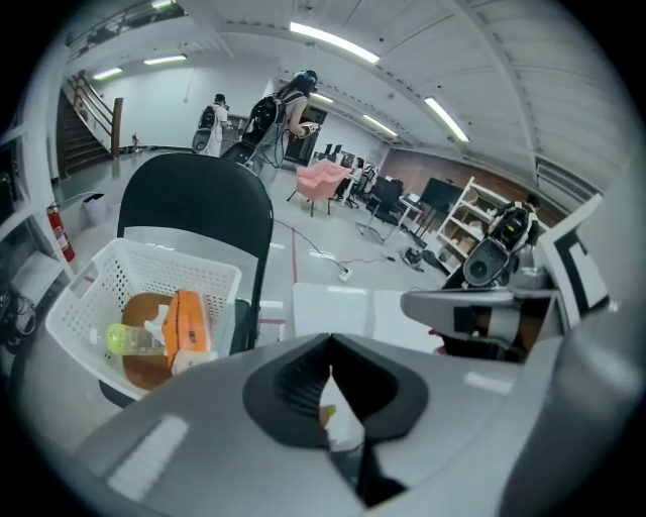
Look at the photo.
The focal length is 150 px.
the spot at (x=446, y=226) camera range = 3.1 metres
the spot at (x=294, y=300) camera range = 0.5 metres
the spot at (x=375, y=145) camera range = 5.1 metres
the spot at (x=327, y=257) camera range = 1.5 metres
